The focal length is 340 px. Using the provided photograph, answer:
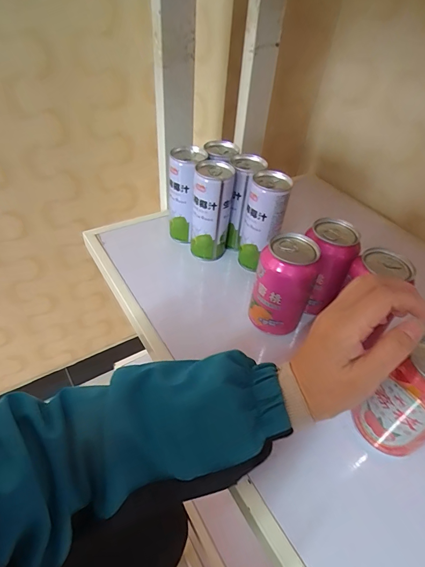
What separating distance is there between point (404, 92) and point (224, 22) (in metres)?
0.315

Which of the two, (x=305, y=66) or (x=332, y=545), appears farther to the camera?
(x=305, y=66)

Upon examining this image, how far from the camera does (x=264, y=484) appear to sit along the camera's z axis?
0.970 ft

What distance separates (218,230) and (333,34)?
0.453m

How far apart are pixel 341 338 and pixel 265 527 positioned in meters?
0.167

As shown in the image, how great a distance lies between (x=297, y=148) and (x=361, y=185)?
16.0 cm

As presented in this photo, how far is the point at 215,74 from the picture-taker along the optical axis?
0.578 m

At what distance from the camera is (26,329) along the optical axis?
93.3 centimetres

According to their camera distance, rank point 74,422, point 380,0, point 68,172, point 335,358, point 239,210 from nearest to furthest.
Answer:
point 335,358
point 74,422
point 239,210
point 380,0
point 68,172

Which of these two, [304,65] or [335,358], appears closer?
[335,358]

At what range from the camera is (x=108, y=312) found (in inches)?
42.25

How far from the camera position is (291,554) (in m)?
0.265

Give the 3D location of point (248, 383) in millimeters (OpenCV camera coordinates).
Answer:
(29, 82, 282)

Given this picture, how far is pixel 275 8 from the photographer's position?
486 millimetres

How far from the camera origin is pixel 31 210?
0.759 m

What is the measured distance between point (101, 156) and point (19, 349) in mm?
569

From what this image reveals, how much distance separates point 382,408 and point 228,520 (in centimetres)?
45.5

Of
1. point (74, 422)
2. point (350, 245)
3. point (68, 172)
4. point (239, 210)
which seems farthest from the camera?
point (68, 172)

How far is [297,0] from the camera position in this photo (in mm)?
542

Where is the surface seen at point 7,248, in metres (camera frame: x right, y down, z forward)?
(-0.469, -0.080, 0.788)

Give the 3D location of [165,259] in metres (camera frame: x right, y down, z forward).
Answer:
(-0.085, -0.043, 0.617)

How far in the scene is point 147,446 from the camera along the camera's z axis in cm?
27.3

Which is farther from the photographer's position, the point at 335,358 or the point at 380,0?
the point at 380,0
